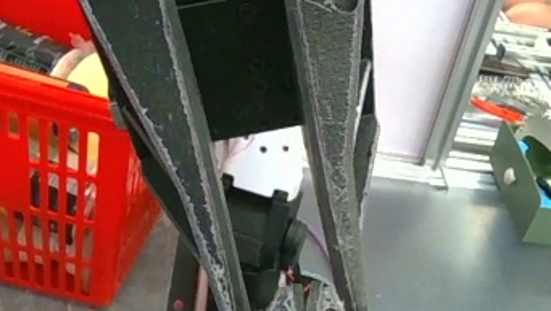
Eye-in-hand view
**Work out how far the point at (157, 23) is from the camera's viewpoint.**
Approximately 16.0 centimetres.

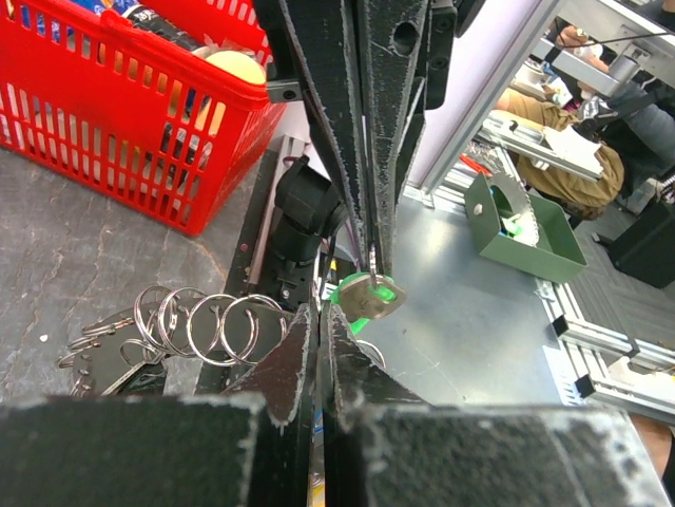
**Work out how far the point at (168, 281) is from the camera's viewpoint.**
Approximately 52.5 centimetres.

